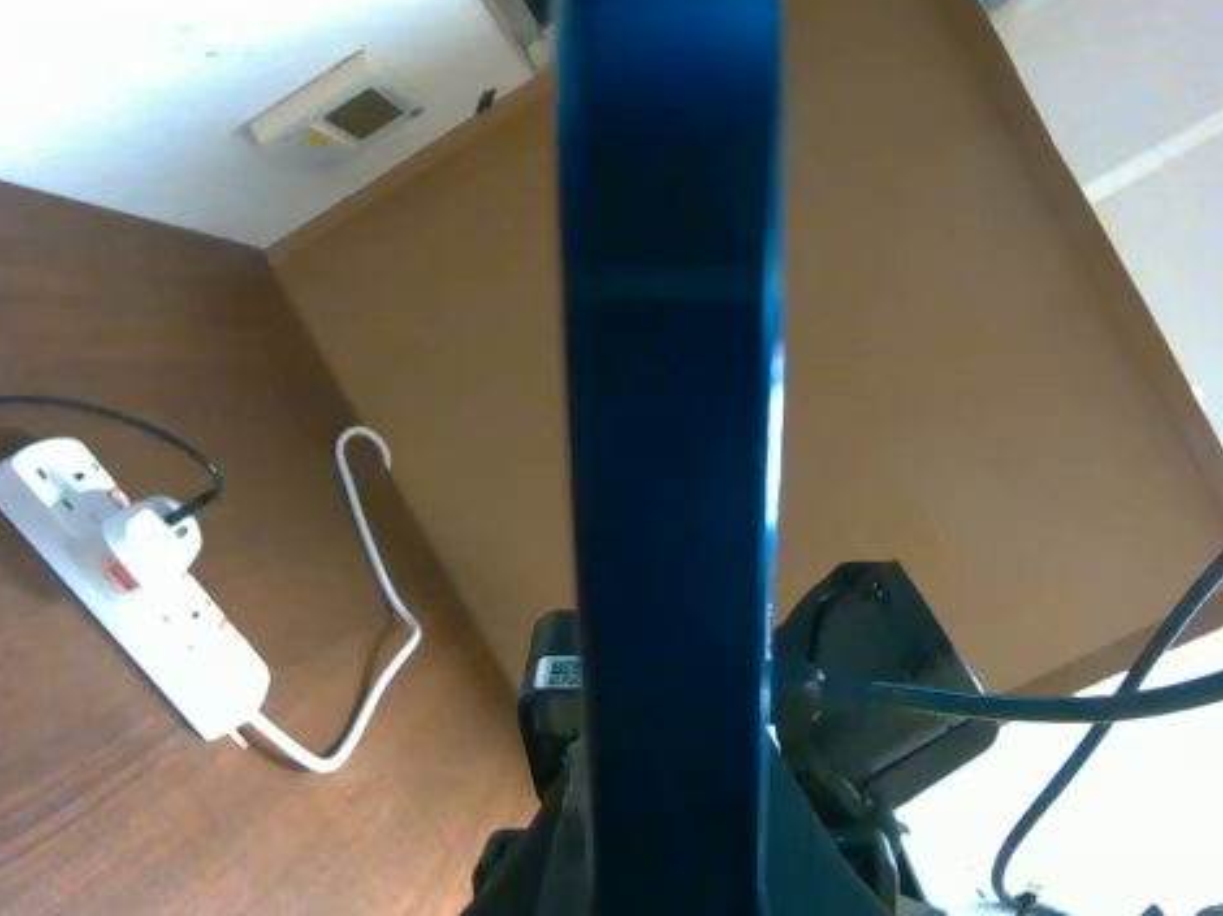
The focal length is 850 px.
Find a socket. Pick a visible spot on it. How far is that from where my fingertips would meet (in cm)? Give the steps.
Where the fingertips would meet: pixel (678, 748), depth ≈ 9.5 cm
Socket: pixel (102, 537), depth ≈ 46.9 cm
Forward = object depth - fingertip depth = 46.9 - 9.5 = 37.4 cm
Right of the fingertips ≈ -32.6 cm
Down from the fingertips ≈ 1.6 cm
Straight-line distance = √(forward² + right² + down²) = √(37.4² + (-32.6)² + 1.6²) = 49.6 cm
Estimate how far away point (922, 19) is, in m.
0.826
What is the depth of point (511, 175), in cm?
94.7
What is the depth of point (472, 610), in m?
0.974
